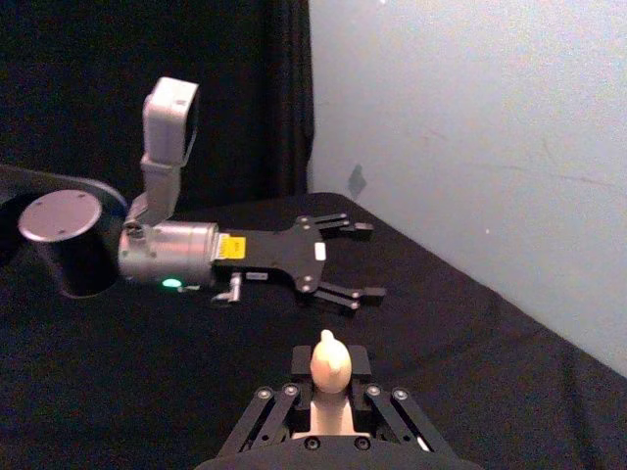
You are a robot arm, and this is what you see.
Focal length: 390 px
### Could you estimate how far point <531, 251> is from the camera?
46.8 cm

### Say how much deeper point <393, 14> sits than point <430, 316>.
13.1 cm

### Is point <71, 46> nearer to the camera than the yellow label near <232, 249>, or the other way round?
The yellow label near <232, 249>

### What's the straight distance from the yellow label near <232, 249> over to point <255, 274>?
3.0 cm

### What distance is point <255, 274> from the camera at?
33.5 cm

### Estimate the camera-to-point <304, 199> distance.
83.7 cm

